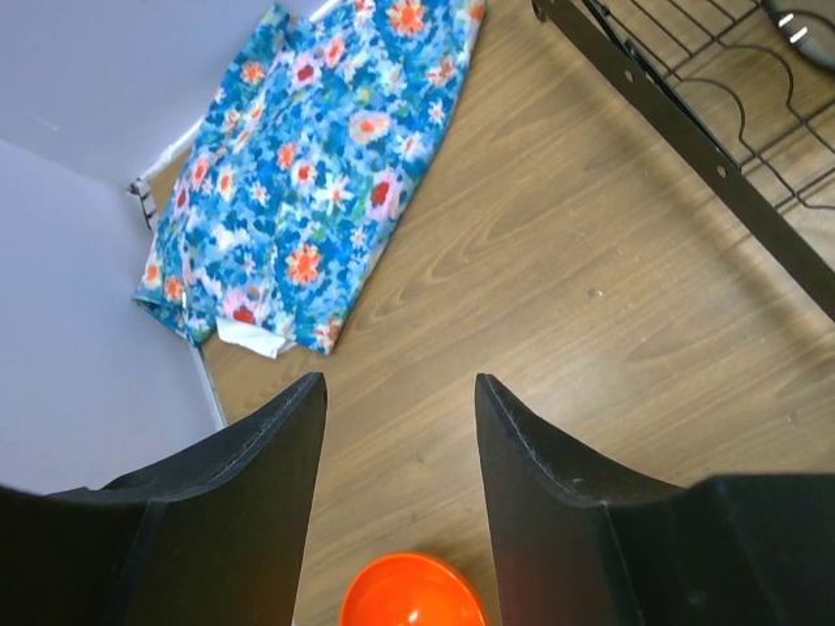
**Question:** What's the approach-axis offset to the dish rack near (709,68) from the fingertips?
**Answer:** Approximately 31.2 centimetres

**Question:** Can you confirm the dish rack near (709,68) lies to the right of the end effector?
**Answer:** Yep

